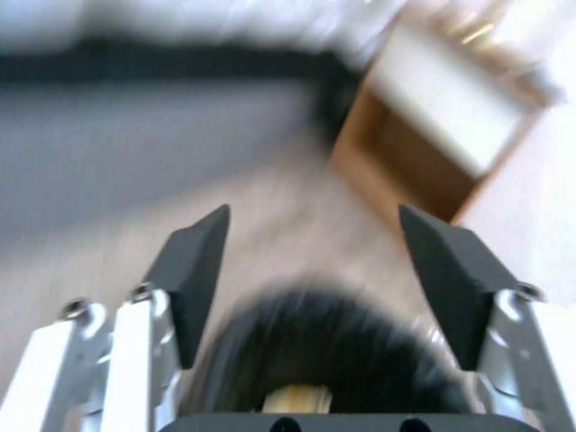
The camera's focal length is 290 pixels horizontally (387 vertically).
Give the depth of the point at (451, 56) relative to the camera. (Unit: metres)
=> 0.720m.
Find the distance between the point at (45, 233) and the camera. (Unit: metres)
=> 0.448m.
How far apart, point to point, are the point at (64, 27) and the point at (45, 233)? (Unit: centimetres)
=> 23.2cm.
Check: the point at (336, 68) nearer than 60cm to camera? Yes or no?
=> No.
